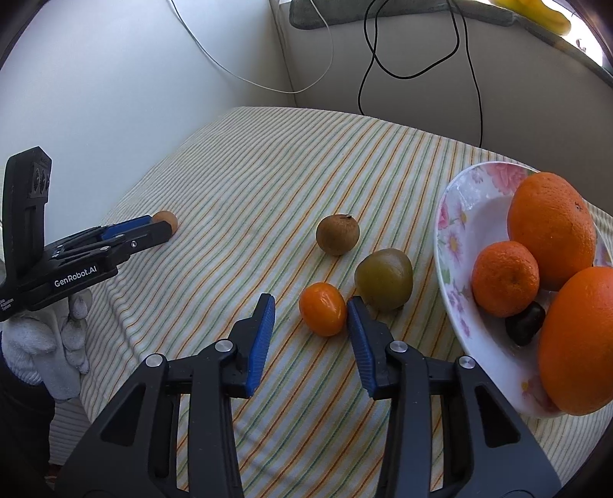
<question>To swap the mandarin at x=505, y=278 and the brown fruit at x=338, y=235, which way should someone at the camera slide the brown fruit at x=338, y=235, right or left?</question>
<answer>right</answer>
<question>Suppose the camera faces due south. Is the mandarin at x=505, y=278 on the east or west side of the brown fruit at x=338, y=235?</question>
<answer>west</answer>
